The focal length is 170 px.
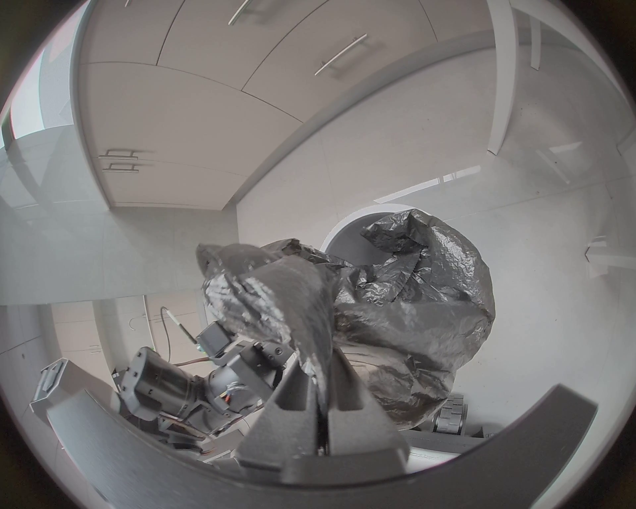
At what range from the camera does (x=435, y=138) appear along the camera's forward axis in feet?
1.047

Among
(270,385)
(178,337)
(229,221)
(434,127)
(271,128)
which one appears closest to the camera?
(270,385)

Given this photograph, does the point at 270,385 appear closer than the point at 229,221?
Yes

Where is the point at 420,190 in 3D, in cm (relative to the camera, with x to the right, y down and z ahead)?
(25.2, -15.9, 36.6)

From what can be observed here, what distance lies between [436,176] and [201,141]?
0.699m

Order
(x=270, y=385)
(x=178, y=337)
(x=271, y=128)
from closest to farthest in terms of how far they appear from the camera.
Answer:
(x=270, y=385) → (x=271, y=128) → (x=178, y=337)

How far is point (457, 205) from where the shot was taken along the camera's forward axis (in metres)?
0.311

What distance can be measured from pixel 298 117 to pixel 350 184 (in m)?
0.272

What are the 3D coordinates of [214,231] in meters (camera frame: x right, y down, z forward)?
(-0.623, -0.142, 0.931)

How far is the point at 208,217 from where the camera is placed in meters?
0.913

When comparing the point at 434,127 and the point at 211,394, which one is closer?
the point at 211,394

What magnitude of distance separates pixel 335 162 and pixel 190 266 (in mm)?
882

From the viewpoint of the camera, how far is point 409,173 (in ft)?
1.240

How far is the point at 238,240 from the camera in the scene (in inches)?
41.28

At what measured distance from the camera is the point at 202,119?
35.1cm

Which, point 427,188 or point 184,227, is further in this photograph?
point 184,227

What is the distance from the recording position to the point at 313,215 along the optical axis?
613 millimetres

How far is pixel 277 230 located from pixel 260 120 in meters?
0.460

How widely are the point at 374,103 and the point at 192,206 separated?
100.6 cm

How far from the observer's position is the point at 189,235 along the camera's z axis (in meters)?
0.817

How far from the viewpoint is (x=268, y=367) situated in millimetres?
141

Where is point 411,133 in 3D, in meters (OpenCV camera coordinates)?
(0.249, -0.321, 0.356)

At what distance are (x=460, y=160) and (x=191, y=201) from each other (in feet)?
3.691
